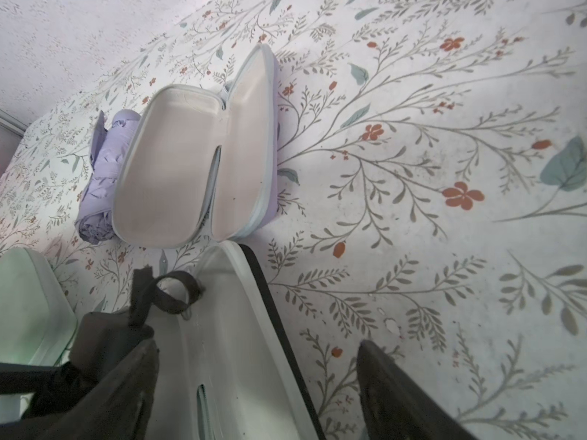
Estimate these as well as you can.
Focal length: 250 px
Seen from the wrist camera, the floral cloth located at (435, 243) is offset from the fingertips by 10.8 cm right.
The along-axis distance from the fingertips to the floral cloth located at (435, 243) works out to 6.6 cm.
